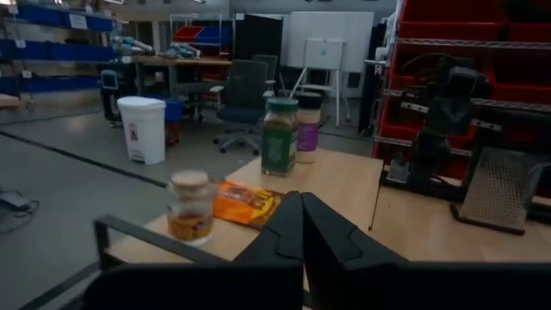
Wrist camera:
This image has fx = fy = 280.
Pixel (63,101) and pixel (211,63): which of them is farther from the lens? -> Pixel (63,101) sits farther back.
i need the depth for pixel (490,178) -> About 0.57 meters.
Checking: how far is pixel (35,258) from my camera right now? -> 1.47 meters from the camera.
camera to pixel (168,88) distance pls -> Looks like 3.74 meters.
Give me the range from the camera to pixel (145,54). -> The depth is 3.72 meters.
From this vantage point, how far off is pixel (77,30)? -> Roughly 4.77 meters.
